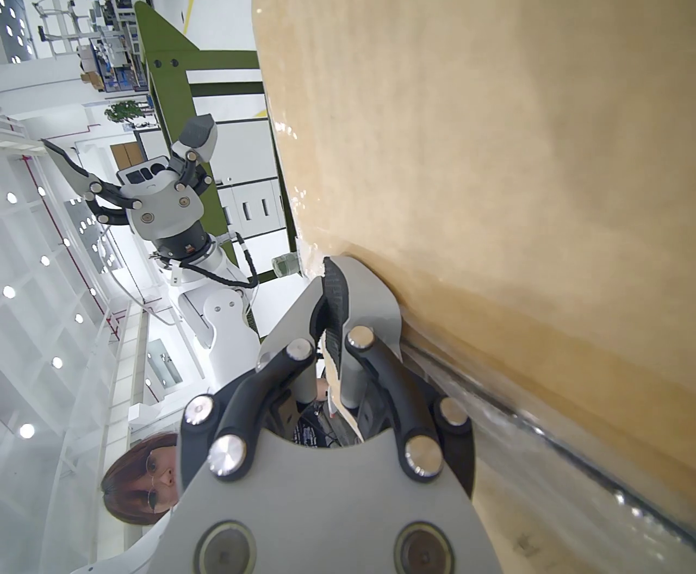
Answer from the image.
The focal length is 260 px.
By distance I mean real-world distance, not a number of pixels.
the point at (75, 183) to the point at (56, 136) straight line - 6.9 m
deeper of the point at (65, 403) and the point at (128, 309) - the point at (128, 309)
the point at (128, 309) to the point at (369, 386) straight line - 7.6 m
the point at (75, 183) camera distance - 0.2 m
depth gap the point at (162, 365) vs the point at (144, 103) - 1.1 m
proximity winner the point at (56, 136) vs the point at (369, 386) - the point at (369, 386)
